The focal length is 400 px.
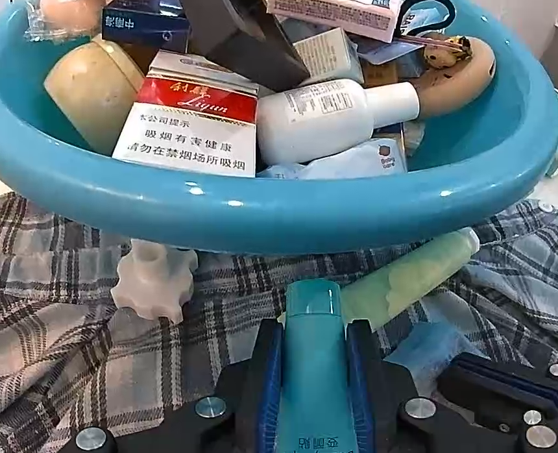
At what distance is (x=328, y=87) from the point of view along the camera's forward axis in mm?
193

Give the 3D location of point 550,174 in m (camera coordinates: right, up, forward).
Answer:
(0.224, 0.044, 0.275)

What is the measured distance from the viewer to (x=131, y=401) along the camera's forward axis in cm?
15.3

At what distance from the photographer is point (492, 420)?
12.4 cm

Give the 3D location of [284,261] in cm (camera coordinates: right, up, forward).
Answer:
(0.3, -1.8, 20.3)

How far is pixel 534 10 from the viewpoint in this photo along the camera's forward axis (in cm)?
127.2

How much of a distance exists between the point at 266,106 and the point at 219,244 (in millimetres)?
111

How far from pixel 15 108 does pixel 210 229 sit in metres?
0.132

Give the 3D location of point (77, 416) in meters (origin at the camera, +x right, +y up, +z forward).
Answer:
(-0.086, -0.079, 0.139)

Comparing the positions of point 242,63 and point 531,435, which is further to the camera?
point 242,63

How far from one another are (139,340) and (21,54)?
16.1cm

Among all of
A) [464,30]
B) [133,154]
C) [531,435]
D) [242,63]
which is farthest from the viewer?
[464,30]

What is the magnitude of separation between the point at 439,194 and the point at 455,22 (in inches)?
8.26

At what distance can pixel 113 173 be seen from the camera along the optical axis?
0.329 ft

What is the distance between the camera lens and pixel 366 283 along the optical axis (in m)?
0.186

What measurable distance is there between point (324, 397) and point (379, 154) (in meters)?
0.128

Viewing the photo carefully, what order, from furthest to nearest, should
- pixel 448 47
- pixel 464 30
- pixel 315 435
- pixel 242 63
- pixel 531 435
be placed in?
pixel 464 30
pixel 448 47
pixel 242 63
pixel 315 435
pixel 531 435

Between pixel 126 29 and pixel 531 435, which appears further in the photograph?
pixel 126 29

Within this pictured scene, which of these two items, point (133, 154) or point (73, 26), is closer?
point (133, 154)

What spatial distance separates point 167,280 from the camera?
0.172m

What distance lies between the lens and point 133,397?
155 mm

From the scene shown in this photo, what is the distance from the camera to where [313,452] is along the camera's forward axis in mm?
99

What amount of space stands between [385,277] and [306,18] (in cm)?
14.4
